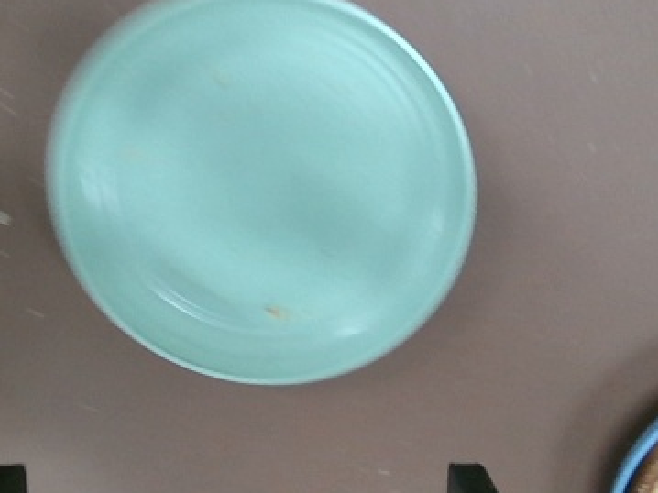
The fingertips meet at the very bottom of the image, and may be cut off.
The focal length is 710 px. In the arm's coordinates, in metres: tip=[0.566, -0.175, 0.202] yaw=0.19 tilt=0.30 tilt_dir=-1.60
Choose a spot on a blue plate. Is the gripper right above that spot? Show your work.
Blue plate: at (261, 164)
Going straight down, the gripper lands at: (290, 184)
Gap right in the picture ≈ -0.013 m
Gap up in the picture ≈ 0.011 m
Picture right, in the arm's axes = (cos(yaw), sin(yaw)) = (cos(0.19), sin(0.19)) = (0.982, 0.189)
Picture up, in the arm's axes = (-sin(yaw), cos(yaw)) = (-0.189, 0.982)
Move = gap right · picture right + gap up · picture up = -0.013 · (0.982, 0.189) + 0.011 · (-0.189, 0.982) = (-0.015, 0.008) m
New position = tip + move = (0.566, -0.175) + (-0.015, 0.008) = (0.551, -0.167) m
Length of the move = √((-0.015)² + 0.008²) = 0.017 m
Lined up (within 0.02 m)? 0.017 < 0.02, so yes
